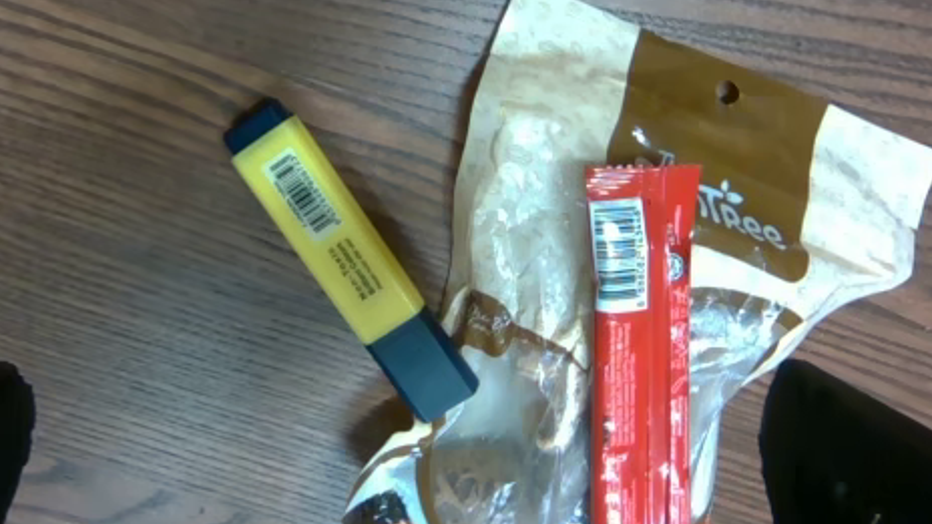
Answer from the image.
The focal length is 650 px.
Operator: Q: distance between the yellow highlighter at (282, 165) and the snack pouch at (599, 95)?
Robot: roughly 10.1 centimetres
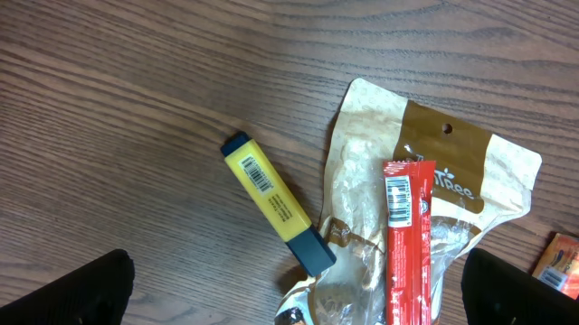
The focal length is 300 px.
Operator: Q: distance between the yellow highlighter at (246, 159) and the barcode at (399, 197)?
Robot: roughly 10.5 centimetres
